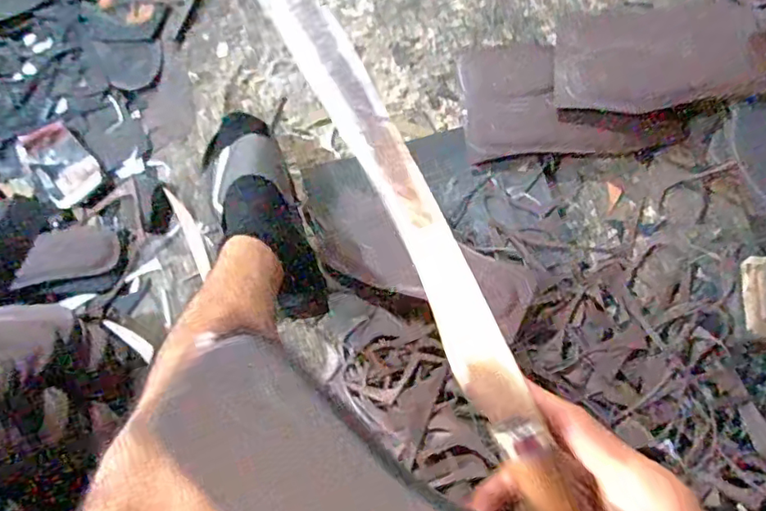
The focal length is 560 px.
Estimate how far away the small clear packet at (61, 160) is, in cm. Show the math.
Edges: (33, 131), (86, 202)
True span ≈ 12.0 cm
Span in the image = sqrt((86 - 33)^2 + (202 - 131)^2) = 89 px
Depth = focal length * true span / span in the image = 560 * 12.0 / 89 = 75.5 cm
